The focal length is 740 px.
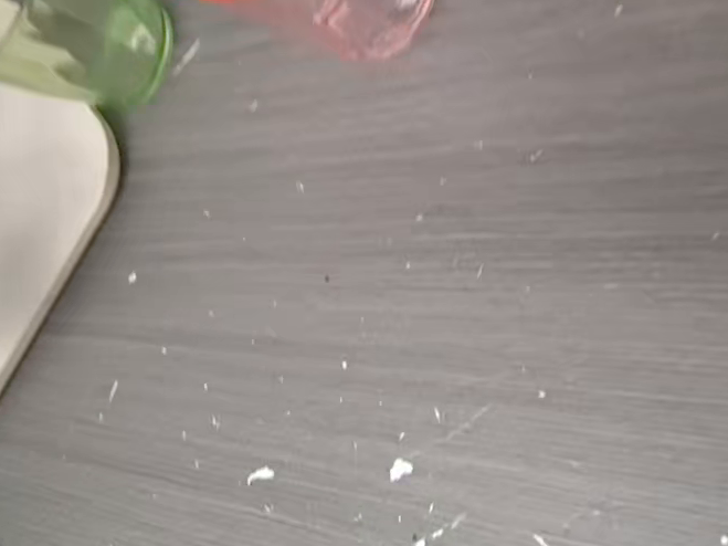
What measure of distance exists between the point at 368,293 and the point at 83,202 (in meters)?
0.205

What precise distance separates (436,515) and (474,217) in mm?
112

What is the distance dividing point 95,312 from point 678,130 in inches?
12.51

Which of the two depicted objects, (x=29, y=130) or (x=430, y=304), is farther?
(x=29, y=130)

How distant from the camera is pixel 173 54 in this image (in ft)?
1.369

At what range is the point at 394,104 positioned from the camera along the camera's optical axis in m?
0.327

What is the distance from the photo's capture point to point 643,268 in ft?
0.848

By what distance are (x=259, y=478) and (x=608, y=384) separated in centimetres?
16.8

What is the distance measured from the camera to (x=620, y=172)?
267mm

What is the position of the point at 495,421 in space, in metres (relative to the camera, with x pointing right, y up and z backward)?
(0.051, -0.053, -0.283)

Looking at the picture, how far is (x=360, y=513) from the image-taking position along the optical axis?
0.313 m

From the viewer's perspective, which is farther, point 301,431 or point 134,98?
point 134,98

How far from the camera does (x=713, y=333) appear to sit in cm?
24.3

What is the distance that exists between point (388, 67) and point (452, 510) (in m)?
0.179

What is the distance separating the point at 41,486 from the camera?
0.435 m

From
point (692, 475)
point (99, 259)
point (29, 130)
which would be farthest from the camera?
point (29, 130)

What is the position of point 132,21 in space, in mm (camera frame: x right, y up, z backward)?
(-118, 121, -392)

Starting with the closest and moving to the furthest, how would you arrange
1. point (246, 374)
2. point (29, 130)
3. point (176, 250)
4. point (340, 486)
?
point (340, 486) < point (246, 374) < point (176, 250) < point (29, 130)

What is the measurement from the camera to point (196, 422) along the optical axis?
0.372 m

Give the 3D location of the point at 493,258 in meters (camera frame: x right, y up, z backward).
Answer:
(0.052, 0.006, -0.292)

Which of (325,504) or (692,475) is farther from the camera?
(325,504)

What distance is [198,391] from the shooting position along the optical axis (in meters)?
0.373
